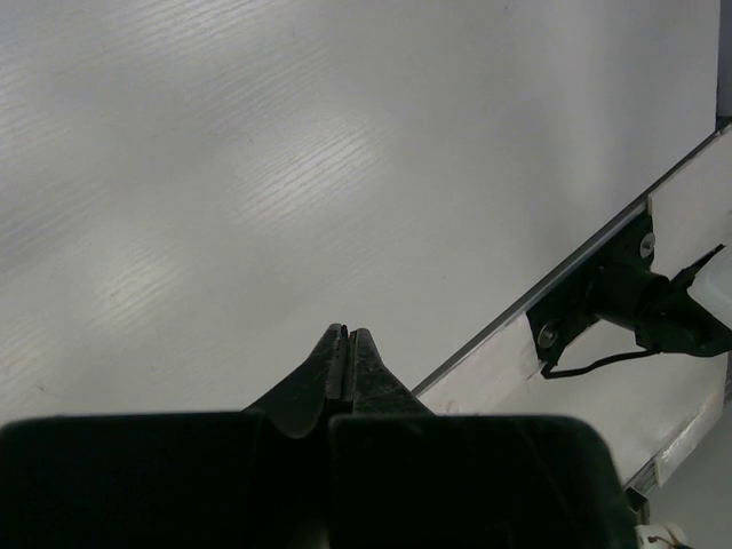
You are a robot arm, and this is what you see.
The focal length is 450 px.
what is distance of the surface at (137, 133) to the camera
Answer in millimetres. No need to be exact.
Answer:
Approximately 227 mm.
what is distance of the surface at (621, 248) to the camera
Answer in millimetres. No need to be exact.
Answer:
Approximately 485 mm.
what is distance of the surface at (288, 70) to the camera
Answer in millimetres. No need to be exact.
Answer:
Approximately 256 mm.
what is distance of the surface at (295, 349) to the camera
Answer in millimetres. No need to be exact.
Answer:
Approximately 317 mm.
what is distance of the surface at (406, 144) to the camera
Answer in millimetres. No need to be exact.
Answer:
Approximately 313 mm.
what is distance of the surface at (488, 399) to the camera
Answer in millimetres. No need to be exact.
Answer:
Approximately 455 mm.
Tell me how far into the scene the surface at (416, 31) sits, measured from the camera. Answer in millimetres. No need to be exact.
Answer:
291 mm.
